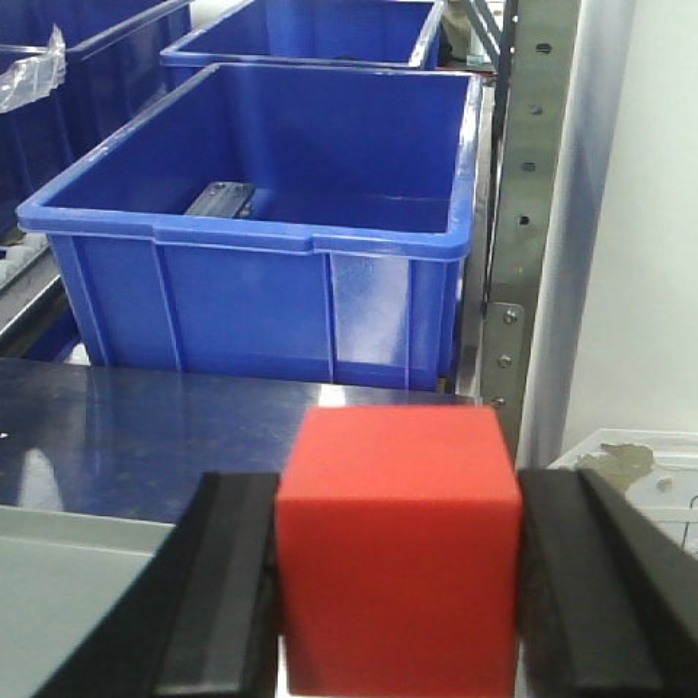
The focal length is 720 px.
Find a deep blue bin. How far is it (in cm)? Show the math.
Location: (330, 287)
Endpoints: (22, 206), (469, 232)
Span in the image = √((469 − 22)² + (232 − 206)²) = 448 px
Actual span ≈ 34.9 cm
Depth = focal length × actual span / span in the image = 720 × 34.9 / 448 = 56.1 cm
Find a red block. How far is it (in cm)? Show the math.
Location: (399, 498)
Endpoints: (279, 552), (516, 552)
Span in the image = 516 − 279 = 237 px
Actual span ≈ 3.1 cm
Depth = focal length × actual span / span in the image = 720 × 3.1 / 237 = 9.4 cm
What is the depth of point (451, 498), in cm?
9.0
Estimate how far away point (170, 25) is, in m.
1.231
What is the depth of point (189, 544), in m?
0.090
